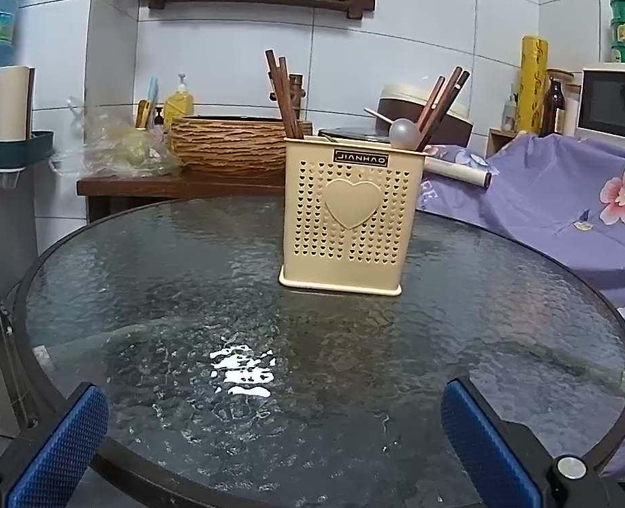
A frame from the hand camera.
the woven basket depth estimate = 37 inches
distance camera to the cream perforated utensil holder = 16 inches
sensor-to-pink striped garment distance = no pink striped garment visible
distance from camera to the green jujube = not found
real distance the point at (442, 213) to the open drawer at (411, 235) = open drawer not found
